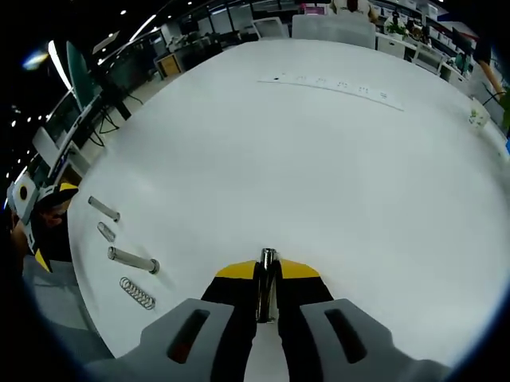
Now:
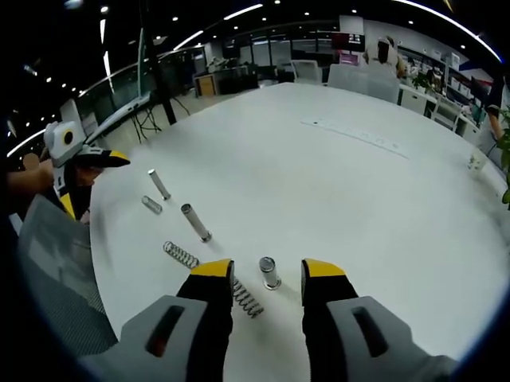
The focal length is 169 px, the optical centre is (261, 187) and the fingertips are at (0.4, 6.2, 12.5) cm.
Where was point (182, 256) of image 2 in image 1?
[137, 294]
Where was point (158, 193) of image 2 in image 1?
[107, 217]
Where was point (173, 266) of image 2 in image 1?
[134, 304]
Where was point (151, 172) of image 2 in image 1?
[88, 199]
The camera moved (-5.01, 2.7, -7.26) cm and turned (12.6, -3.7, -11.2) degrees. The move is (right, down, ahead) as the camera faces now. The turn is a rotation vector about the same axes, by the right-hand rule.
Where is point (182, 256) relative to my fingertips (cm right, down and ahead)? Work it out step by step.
Same point in image 1: (137, 294)
Lens distortion: too large to triangulate
Depth ≈ 17.1 cm
Right of the camera ≈ -9.4 cm
Down from the camera ≈ 8.1 cm
Offset = (right, down, depth) - fingertips = (-9.4, 8.1, 17.1) - (0.4, 6.2, 12.5) = (-9.8, 1.9, 4.6) cm
Between the fingers? no
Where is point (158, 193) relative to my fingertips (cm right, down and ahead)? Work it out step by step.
Same point in image 1: (107, 217)
Lens distortion: too large to triangulate
Depth ≈ 26.8 cm
Right of the camera ≈ -18.9 cm
Down from the camera ≈ 1.1 cm
Offset = (right, down, depth) - fingertips = (-18.9, 1.1, 26.8) - (0.4, 6.2, 12.5) = (-19.3, -5.1, 14.3) cm
Between the fingers? no
